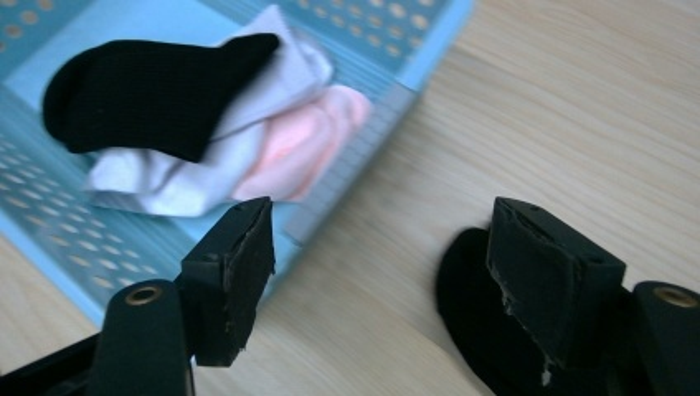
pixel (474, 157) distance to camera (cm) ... 22.8
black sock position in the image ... (149, 91)
